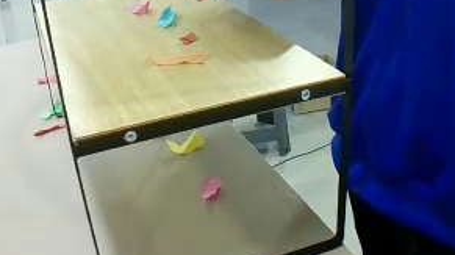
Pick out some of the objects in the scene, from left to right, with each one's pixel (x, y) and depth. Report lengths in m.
yellow paper scrap: [194, 141]; 0.677 m
red paper scrap: [213, 186]; 0.587 m

